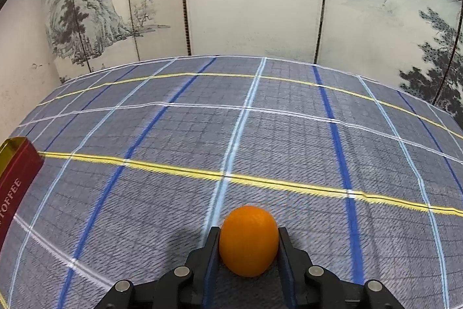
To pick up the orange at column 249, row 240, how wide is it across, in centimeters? 3.1 cm
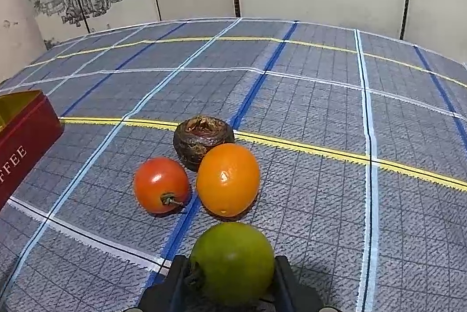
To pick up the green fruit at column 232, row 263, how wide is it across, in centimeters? 3.1 cm
